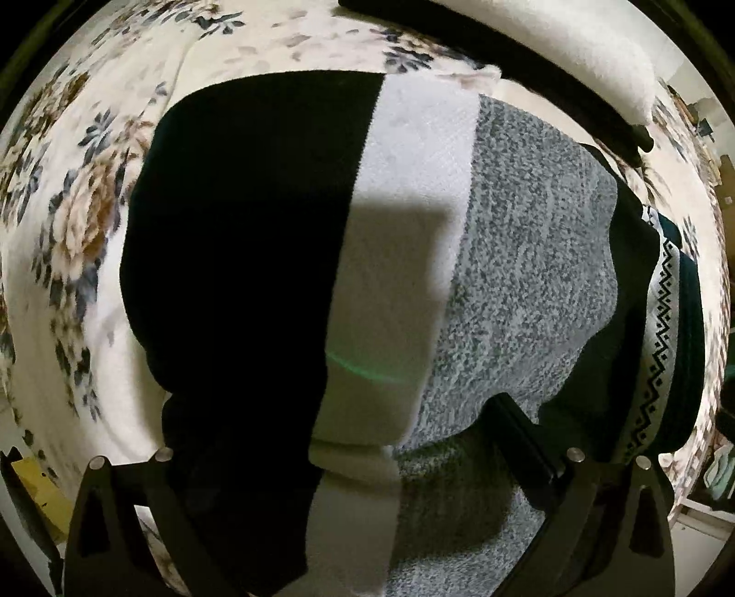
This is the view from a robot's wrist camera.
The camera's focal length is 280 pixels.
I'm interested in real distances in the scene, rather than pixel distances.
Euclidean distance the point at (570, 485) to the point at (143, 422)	17.6 cm
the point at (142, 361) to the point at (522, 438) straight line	16.5 cm
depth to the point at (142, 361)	10.5 cm
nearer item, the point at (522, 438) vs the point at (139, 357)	the point at (522, 438)
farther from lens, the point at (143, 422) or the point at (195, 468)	the point at (143, 422)
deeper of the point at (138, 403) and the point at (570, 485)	the point at (138, 403)
